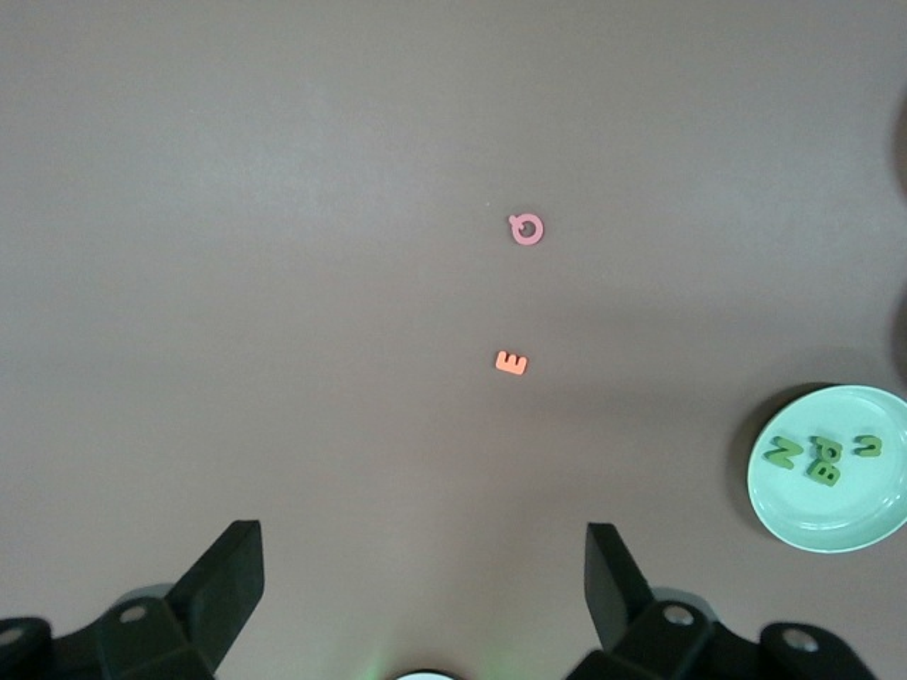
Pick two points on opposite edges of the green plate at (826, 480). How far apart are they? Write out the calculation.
Real size ≈ 19.2 cm
Opposite edges: (827, 388), (827, 551)
Apparent size = 551 - 388 = 163 px
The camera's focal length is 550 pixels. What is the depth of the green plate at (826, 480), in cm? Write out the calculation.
Depth = focal length · real size / apparent size = 550 · 19.2 / 163 = 64.8 cm
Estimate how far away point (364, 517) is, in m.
0.667
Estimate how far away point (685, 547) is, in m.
0.657
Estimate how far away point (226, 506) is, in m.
0.673
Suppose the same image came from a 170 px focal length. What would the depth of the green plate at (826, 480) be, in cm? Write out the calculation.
Depth = focal length · real size / apparent size = 170 · 19.2 / 163 = 20.0 cm
